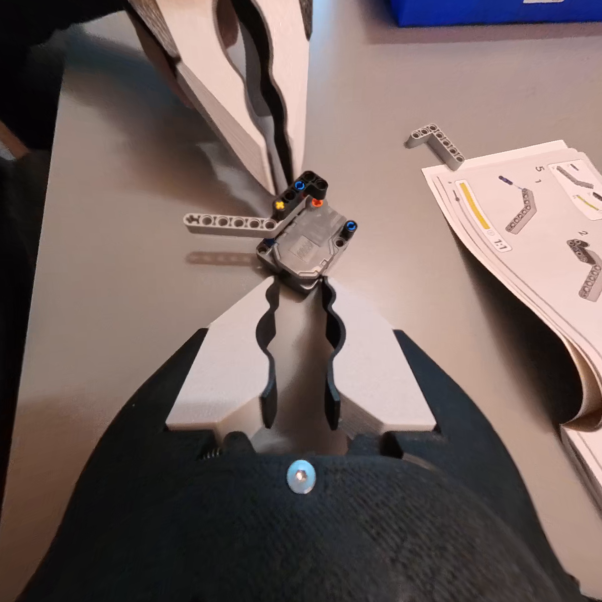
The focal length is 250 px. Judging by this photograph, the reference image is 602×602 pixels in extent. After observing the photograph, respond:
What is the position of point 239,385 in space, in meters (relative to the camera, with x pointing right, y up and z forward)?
(-0.018, -0.024, 0.072)

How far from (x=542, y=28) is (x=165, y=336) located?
42.6 cm

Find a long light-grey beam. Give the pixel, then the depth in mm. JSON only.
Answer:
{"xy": [228, 224], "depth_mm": 129}

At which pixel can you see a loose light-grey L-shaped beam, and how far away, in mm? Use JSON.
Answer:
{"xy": [436, 145], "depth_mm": 187}

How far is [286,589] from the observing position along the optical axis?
0.123 feet

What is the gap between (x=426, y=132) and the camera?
7.40 inches

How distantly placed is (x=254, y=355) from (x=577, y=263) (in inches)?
7.81

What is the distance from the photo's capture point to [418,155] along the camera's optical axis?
190mm

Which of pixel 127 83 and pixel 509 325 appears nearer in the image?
pixel 509 325

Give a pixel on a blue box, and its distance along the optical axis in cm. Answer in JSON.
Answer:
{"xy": [488, 13], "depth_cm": 22.7}

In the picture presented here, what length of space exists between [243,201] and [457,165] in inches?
6.15

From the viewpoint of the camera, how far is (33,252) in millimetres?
156

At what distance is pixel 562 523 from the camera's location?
0.420 ft

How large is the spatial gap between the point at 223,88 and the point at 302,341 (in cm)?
12.8

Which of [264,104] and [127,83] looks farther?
[127,83]

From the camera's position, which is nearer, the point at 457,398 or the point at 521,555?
the point at 521,555

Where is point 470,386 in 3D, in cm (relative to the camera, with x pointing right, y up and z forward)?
(9.7, -4.9, 14.5)

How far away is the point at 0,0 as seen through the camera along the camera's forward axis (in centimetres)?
16.5

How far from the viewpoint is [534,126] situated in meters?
0.20

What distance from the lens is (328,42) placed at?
21.8 centimetres

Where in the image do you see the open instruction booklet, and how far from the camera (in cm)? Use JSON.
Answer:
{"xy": [521, 244], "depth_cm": 16.4}

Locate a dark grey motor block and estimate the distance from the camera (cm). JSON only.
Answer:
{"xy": [306, 247], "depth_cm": 13.7}
